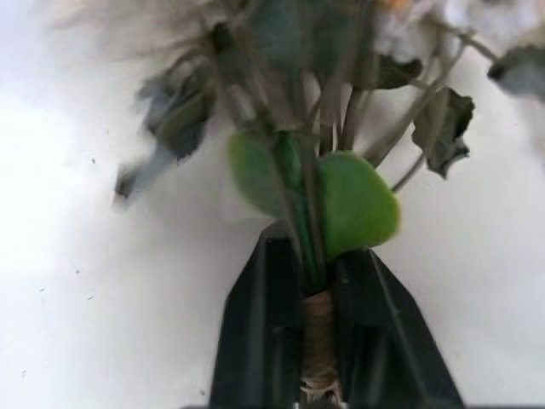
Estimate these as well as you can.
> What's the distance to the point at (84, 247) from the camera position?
11.1 cm
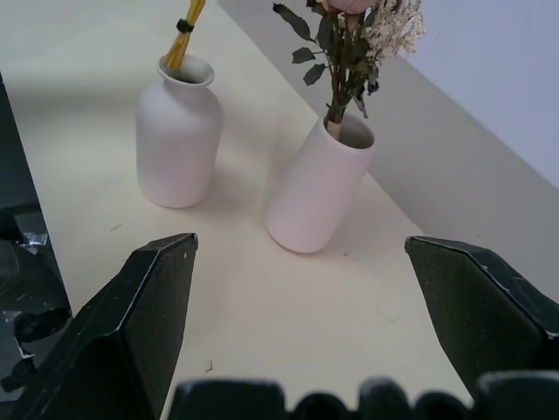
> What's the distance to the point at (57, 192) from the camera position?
32.8 cm
